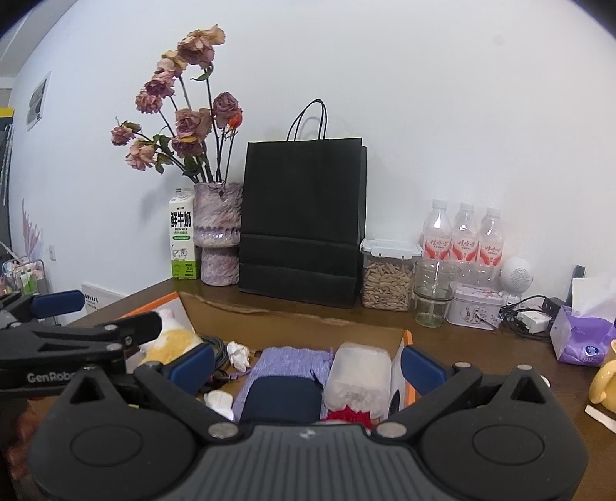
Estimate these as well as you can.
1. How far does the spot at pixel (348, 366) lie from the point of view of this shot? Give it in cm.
29.1 cm
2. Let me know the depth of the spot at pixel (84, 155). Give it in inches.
33.9 in
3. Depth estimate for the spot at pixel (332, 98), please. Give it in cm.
56.5 cm
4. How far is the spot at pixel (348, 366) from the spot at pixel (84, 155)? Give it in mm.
1309 mm
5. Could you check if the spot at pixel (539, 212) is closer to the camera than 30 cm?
no
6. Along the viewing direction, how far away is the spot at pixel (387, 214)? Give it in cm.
60.2 cm
